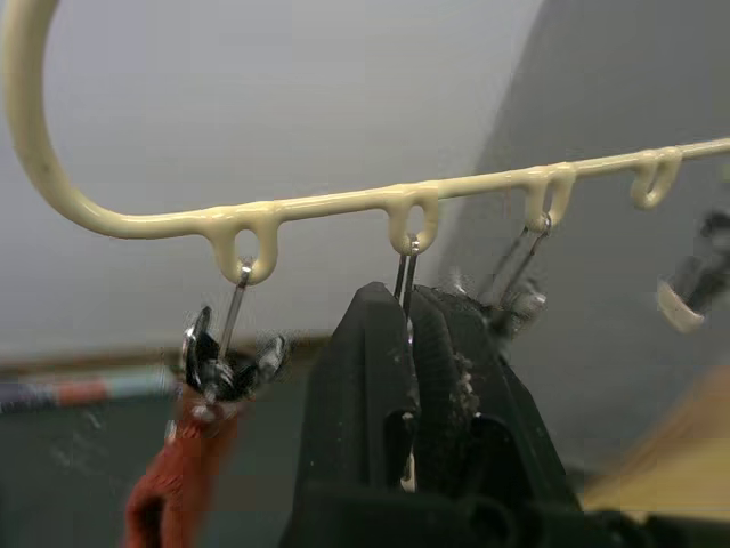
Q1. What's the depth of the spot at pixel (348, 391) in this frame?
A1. 0.065 meters

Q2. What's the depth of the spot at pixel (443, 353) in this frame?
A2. 0.072 meters

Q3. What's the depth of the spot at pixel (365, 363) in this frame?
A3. 0.069 meters

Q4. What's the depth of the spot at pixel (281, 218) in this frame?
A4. 0.114 meters

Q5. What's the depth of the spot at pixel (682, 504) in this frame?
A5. 0.312 meters

